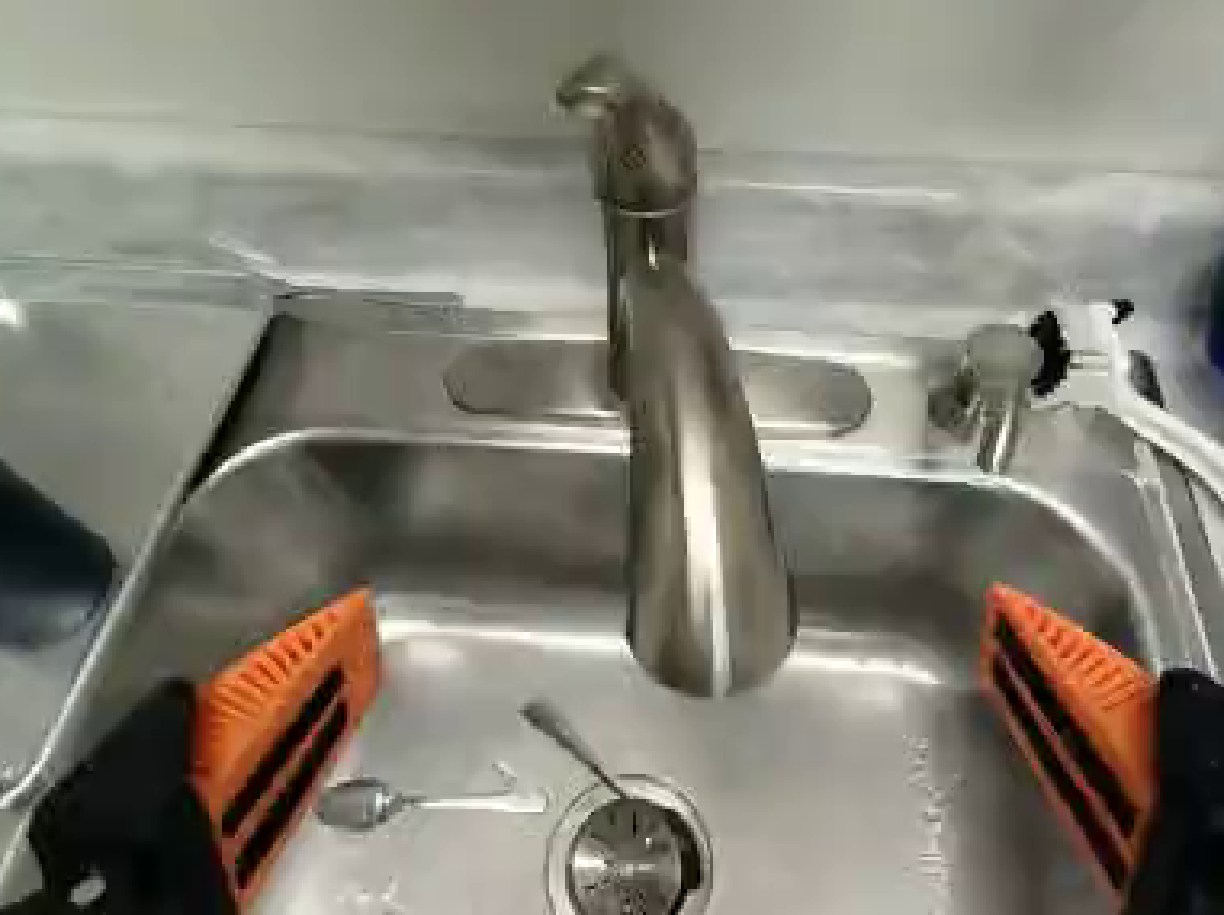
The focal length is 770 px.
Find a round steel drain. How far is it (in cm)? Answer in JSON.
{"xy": [628, 858], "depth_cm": 51.6}
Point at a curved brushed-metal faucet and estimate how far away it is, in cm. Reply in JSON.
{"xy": [714, 601], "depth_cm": 20.9}
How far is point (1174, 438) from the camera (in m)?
0.433
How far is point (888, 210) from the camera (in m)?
0.455
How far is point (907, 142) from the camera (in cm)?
44.5
